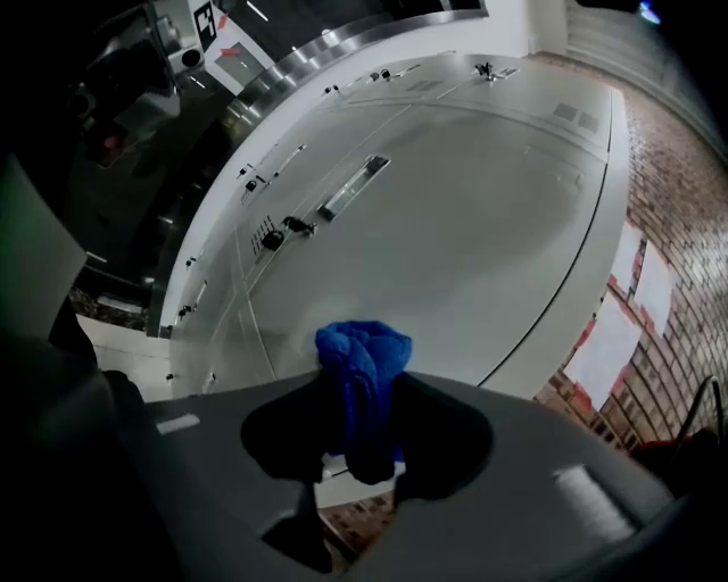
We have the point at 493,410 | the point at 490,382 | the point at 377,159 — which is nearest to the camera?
the point at 493,410

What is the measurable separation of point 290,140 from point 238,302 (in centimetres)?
51.5

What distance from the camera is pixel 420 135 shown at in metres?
0.163

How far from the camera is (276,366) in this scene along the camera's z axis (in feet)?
0.537

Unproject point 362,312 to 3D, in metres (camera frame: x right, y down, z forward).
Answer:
(-0.002, 0.018, 0.134)

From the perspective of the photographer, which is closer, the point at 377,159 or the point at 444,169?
the point at 444,169

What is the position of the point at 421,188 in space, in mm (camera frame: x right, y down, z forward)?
(52, -94, 141)

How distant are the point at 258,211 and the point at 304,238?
8.36 inches

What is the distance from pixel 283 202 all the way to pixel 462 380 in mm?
333

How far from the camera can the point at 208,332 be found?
28.9 centimetres

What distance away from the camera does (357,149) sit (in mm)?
210

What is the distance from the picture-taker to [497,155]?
0.112 meters

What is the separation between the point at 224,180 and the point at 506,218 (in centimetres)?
84.4

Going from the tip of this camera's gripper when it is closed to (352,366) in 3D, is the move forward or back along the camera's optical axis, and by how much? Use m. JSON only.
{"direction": "back", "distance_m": 0.024}

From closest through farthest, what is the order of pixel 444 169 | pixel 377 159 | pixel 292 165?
1. pixel 444 169
2. pixel 377 159
3. pixel 292 165

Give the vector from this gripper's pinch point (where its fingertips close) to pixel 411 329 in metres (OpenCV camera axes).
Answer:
(0.038, -0.026, 0.006)

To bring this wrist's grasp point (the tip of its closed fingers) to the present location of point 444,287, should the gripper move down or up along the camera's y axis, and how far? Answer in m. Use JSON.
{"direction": "up", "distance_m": 0.055}

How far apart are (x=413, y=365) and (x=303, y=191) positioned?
277 millimetres

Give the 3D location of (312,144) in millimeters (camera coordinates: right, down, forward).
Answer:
(-115, -317, 302)

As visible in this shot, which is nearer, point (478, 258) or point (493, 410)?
point (493, 410)

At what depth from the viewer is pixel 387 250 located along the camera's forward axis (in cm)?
13.9

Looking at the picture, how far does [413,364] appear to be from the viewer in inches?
4.13

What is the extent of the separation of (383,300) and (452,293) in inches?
1.92

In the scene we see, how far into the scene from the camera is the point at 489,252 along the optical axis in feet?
0.330

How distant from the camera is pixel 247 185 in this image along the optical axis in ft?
1.065

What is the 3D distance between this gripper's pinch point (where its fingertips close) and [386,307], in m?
0.049

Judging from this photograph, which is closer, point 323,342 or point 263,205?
point 323,342
